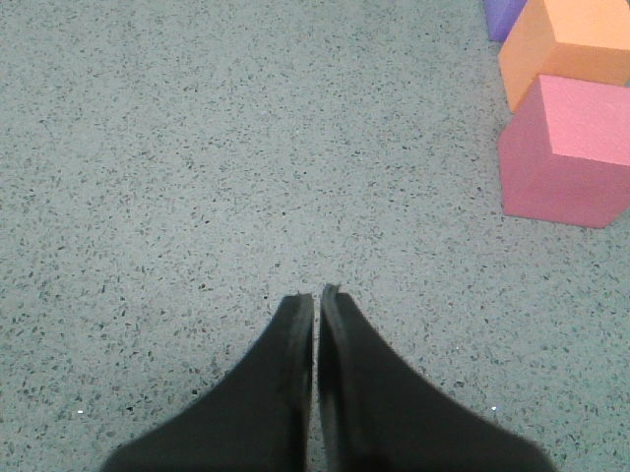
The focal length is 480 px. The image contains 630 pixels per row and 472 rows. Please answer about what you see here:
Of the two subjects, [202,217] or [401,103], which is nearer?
[202,217]

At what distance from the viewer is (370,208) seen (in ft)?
0.938

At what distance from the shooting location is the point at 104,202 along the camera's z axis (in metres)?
0.274

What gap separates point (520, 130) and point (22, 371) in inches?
11.47

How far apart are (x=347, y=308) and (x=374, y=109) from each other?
0.793 feet

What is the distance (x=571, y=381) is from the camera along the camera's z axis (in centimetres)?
24.1

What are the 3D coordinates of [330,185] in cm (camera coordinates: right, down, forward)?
(0.9, -1.7, 29.3)

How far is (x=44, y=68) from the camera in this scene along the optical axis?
1.067ft

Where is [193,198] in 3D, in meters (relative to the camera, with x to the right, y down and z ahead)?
(-0.071, -0.009, 0.281)

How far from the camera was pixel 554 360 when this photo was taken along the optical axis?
9.68 inches

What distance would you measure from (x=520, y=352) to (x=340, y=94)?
0.196 m

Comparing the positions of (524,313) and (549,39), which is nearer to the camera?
(524,313)

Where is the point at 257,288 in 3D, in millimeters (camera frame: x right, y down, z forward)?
(-31, 39, 253)

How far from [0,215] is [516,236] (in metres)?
0.289

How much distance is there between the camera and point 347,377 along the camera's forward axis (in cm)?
7.9

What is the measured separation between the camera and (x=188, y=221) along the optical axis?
272 millimetres

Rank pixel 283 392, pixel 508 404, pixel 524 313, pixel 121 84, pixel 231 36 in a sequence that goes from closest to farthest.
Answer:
pixel 283 392
pixel 508 404
pixel 524 313
pixel 121 84
pixel 231 36

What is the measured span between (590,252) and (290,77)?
0.723 ft

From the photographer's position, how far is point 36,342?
23.0 cm

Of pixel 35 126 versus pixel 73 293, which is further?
pixel 35 126

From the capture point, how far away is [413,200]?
292 mm

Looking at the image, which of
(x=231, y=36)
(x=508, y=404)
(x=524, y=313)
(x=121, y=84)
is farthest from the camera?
(x=231, y=36)

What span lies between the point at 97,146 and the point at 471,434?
0.286 meters
